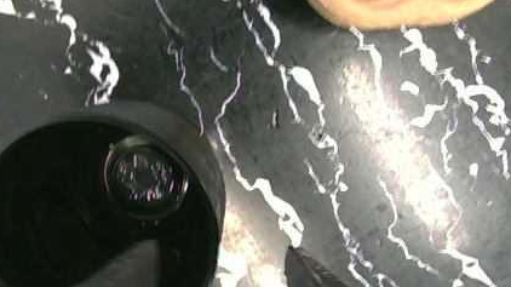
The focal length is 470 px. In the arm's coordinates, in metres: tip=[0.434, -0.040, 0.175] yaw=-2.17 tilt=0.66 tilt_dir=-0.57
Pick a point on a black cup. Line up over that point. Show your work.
Black cup: at (113, 176)
Where the gripper would land: (229, 175)
Offset right in the image ≈ -0.063 m
Offset up in the image ≈ 0.005 m
Image right, in the arm's axes = (cos(yaw), sin(yaw)) = (cos(-2.17), sin(-2.17)) = (-0.564, -0.826)
Image up, in the arm's axes = (-sin(yaw), cos(yaw)) = (0.826, -0.564)
Move = offset right × image right + offset up × image up = -0.063 × (-0.564, -0.826) + 0.005 × (0.826, -0.564) = (0.040, 0.049) m
Target = tip + move = (0.434, -0.040) + (0.040, 0.049) = (0.474, 0.009) m
Distance to move = √(0.040² + 0.049²) = 0.063 m
Lined up to begin with (within 0.02 m)? 0.063 ≥ 0.02, so no
